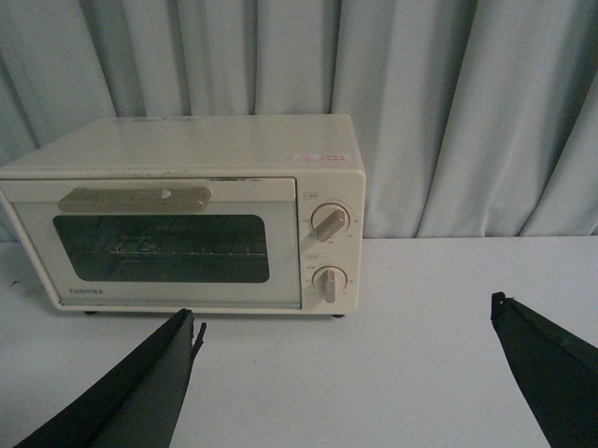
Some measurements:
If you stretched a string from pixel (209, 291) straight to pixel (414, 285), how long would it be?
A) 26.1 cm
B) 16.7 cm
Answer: A
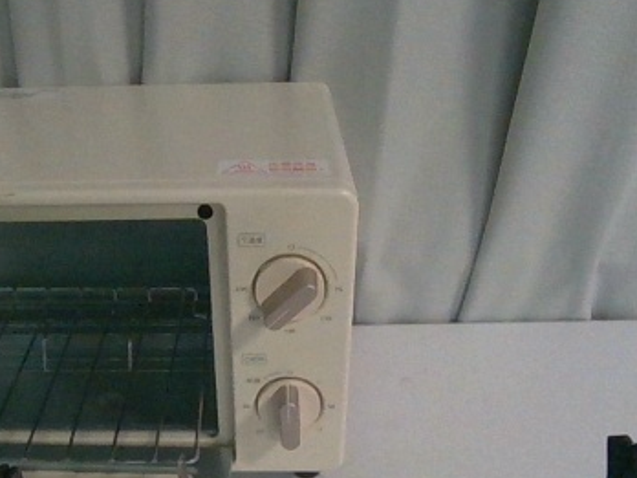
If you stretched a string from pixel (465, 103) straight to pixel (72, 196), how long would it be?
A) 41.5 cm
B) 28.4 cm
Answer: B
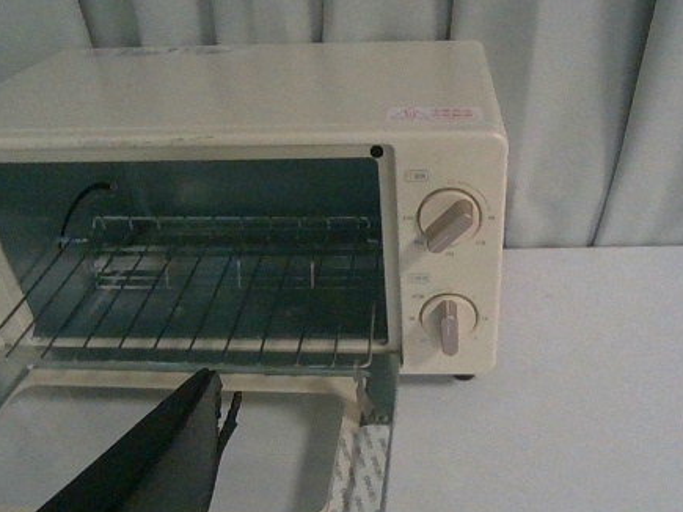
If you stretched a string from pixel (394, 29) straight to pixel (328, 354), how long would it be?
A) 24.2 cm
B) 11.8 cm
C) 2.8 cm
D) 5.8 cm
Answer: A
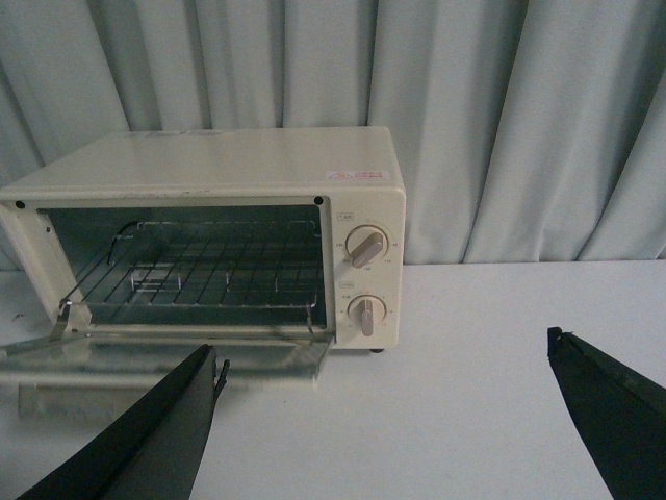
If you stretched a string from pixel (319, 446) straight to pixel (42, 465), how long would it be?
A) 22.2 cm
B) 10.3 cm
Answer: A
